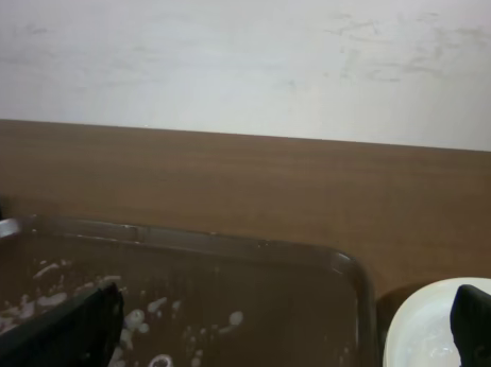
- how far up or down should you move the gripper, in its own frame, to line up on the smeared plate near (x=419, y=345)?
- Go 15.8 cm down.
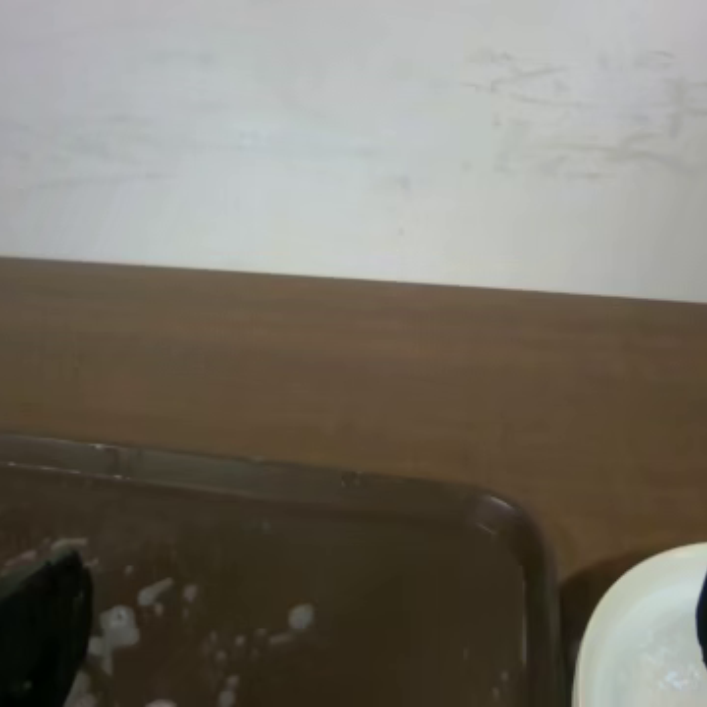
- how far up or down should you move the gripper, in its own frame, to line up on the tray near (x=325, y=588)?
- Go 15.9 cm down.
